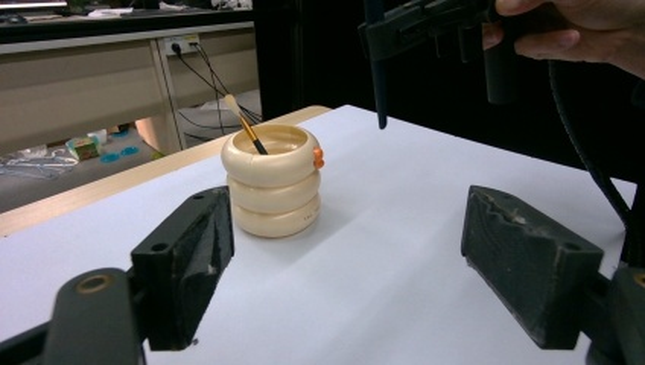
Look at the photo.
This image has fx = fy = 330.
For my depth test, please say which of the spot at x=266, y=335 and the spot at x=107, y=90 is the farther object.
the spot at x=107, y=90
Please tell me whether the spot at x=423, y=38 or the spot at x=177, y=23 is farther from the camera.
the spot at x=177, y=23
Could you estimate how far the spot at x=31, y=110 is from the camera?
127.0 cm
